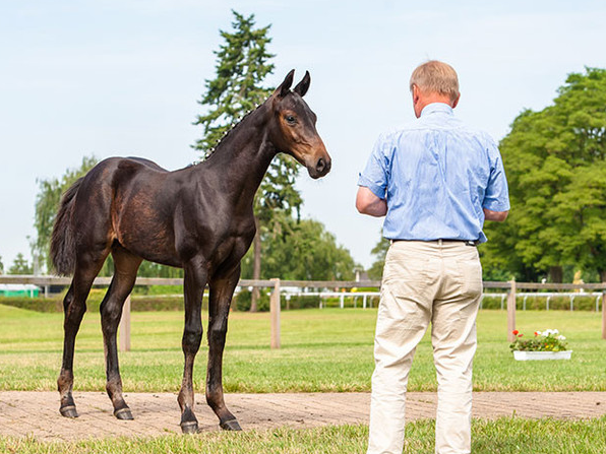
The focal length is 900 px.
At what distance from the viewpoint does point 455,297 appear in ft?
15.0

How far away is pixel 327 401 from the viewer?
323 inches

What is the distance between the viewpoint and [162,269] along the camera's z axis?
2191 inches

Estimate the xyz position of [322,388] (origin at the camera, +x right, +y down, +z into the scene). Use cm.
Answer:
(20, 167, 937)

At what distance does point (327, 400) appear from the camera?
829 centimetres

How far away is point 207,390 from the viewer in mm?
6510

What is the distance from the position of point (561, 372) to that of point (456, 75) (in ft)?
26.3

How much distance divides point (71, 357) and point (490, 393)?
13.8 feet

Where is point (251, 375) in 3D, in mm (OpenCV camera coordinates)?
(-618, 1785, 10859)

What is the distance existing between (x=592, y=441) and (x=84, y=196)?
14.0ft

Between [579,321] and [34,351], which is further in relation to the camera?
[579,321]

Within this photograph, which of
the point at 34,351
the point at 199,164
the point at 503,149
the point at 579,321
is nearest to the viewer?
the point at 199,164

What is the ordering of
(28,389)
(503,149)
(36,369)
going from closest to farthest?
(28,389) < (36,369) < (503,149)

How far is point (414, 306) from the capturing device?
4.54 m

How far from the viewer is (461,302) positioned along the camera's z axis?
15.1 feet

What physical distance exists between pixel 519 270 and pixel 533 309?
1124 centimetres

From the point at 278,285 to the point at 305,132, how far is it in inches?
449

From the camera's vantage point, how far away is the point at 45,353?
16.3 metres

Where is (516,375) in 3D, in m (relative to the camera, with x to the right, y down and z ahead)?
(2.65, 1.85, 11.32)

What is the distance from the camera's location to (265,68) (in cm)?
4809

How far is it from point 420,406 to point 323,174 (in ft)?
9.26

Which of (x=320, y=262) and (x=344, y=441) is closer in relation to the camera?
(x=344, y=441)

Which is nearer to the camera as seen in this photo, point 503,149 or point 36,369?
point 36,369
